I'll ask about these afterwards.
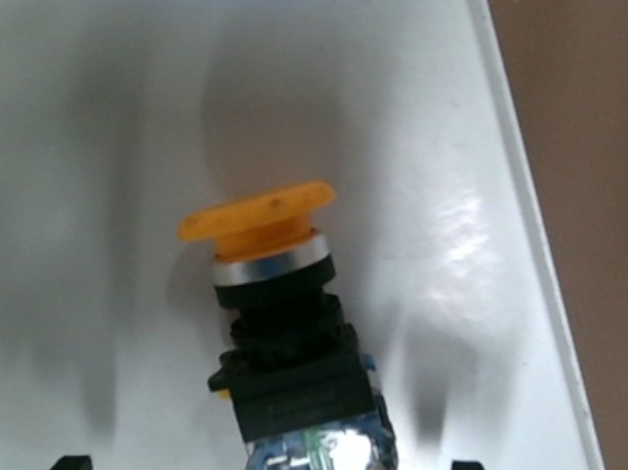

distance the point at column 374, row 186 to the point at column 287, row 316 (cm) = 4.7
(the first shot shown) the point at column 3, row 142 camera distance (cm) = 17.1
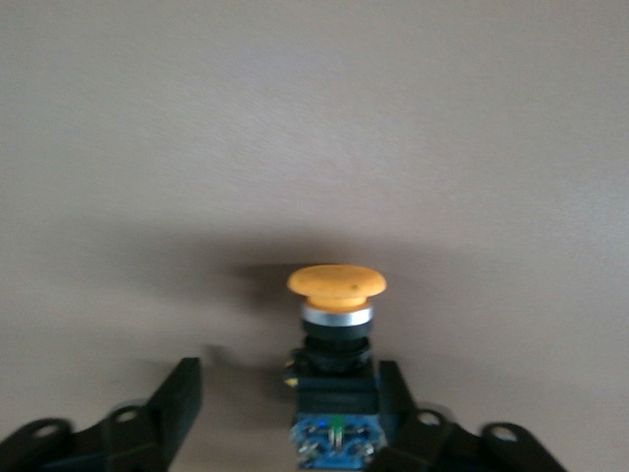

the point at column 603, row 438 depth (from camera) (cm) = 18.0
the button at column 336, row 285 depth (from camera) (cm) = 14.3
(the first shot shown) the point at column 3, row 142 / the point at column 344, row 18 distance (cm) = 10.1
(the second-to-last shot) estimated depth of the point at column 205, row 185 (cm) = 17.1
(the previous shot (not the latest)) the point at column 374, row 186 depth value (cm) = 17.0
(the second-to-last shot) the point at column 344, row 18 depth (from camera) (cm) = 16.6
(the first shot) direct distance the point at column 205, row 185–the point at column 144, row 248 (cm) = 2.5
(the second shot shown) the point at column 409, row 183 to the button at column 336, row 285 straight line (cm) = 5.6
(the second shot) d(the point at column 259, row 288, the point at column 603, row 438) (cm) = 17.9
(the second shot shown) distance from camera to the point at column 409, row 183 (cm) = 16.2
